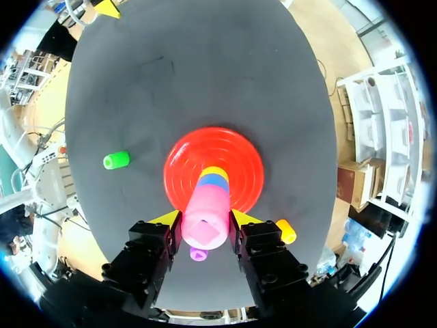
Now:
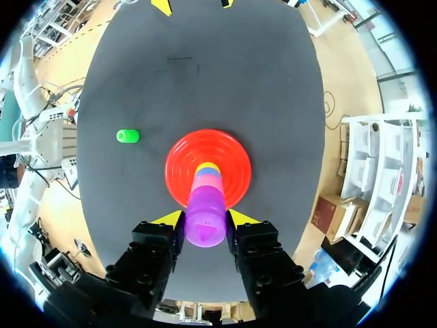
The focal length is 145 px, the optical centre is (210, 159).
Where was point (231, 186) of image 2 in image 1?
[244, 186]
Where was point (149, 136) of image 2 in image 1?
[140, 154]
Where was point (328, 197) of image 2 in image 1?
[345, 165]
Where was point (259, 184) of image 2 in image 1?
[274, 175]
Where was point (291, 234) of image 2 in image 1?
[320, 217]
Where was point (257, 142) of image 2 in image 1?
[260, 128]
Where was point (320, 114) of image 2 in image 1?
[319, 79]
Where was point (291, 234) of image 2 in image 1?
[321, 217]
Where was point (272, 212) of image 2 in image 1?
[297, 200]
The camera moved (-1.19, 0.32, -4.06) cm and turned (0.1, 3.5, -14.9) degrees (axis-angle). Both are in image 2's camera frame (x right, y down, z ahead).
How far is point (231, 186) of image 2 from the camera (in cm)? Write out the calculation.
Match in image 1: (244, 186)
Lens distortion: small
Without the rotation = (244, 186) rotated by (-0.1, -3.5, 14.9) degrees = (227, 193)
Shift in y = 193 - 186 = 7 px, too small to triangulate
Depth by eye ≈ 27.3 cm
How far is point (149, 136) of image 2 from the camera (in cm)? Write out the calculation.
Match in image 1: (140, 154)
Lens distortion: too large to triangulate
Depth by eye ≈ 28.6 cm
